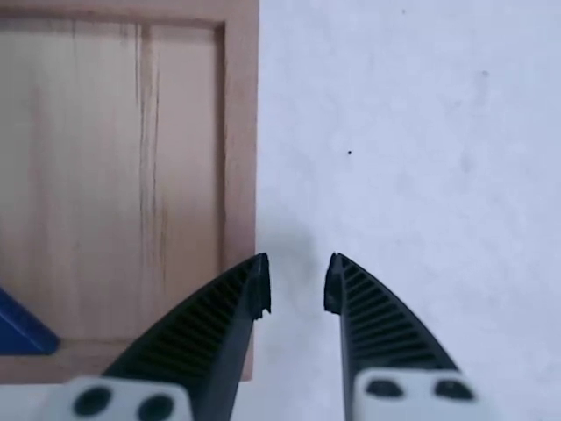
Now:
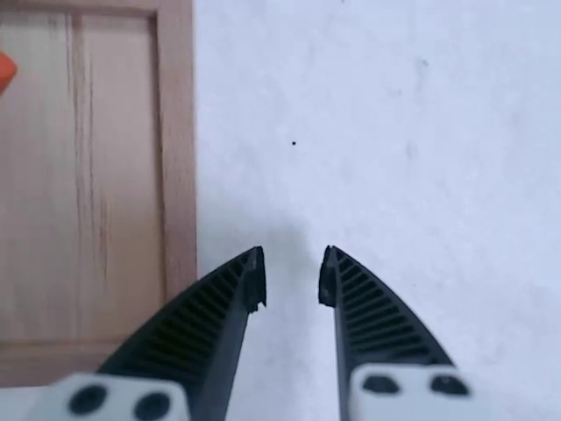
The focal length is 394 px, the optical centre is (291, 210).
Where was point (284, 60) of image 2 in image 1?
[345, 71]
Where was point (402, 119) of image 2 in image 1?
[460, 132]
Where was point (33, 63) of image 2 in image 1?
[103, 72]
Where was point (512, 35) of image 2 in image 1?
out of view
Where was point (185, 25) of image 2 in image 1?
[250, 37]
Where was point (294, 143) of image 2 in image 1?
[349, 152]
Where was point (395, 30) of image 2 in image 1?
[457, 42]
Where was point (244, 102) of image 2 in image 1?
[304, 112]
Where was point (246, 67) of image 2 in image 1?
[308, 79]
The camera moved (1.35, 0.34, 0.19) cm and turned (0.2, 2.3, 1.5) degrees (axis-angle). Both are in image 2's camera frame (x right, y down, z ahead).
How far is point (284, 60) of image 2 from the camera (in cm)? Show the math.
Match in image 1: (345, 71)
Lens distortion: small
With the camera's turn undone = (345, 71) rotated by (-0.2, -2.3, -1.5) degrees = (325, 72)
Shift in x = 325 - 284 = 41 px
Pixels from centre = 325 - 291 = 34 px
Depth = (focal length * move right - pixels from centre * move ahead) / shift = (394 * 1.35 - 34 * 0.19) / 41 = (531.9 - 6.46) / 41 = 525.44 / 41 = 12.8 cm
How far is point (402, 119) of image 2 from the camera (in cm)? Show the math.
Match in image 1: (460, 132)
Lens distortion: small
With the camera's turn undone = (460, 132) rotated by (-0.2, -2.3, -1.5) degrees = (439, 131)
Shift in x = 439 - 402 = 37 px
Pixels from centre = 439 - 291 = 148 px
Depth = (focal length * move right - pixels from centre * move ahead) / shift = (394 * 1.35 - 148 * 0.19) / 37 = (531.9 - 28.12) / 37 = 503.78 / 37 = 13.6 cm
